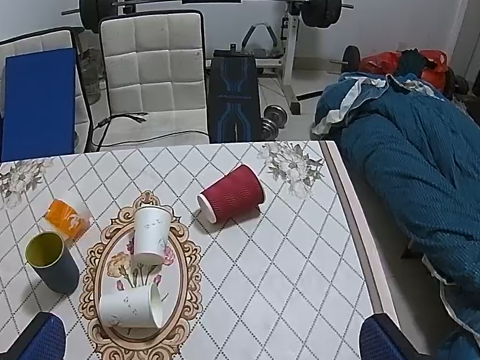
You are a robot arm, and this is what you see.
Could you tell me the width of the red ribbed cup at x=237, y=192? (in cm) 7.5 cm
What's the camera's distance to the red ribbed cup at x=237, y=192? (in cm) 65.9 cm
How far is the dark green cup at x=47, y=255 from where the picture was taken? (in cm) 56.9 cm
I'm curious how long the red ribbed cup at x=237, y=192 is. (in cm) 12.3 cm
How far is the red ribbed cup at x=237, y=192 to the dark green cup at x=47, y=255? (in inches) 14.2 in
